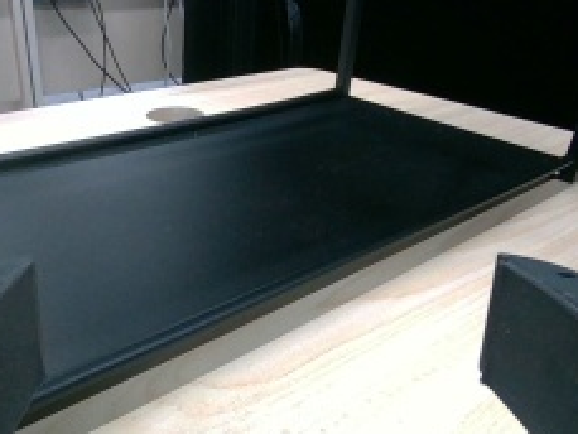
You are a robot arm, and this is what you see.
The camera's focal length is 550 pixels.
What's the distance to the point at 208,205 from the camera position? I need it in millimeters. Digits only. 245
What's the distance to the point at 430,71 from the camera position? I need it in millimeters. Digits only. 876
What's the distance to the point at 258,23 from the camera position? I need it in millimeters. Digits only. 1521
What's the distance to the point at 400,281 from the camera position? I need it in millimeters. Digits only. 212
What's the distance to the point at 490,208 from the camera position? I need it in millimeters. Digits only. 281
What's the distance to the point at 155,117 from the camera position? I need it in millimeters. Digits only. 388
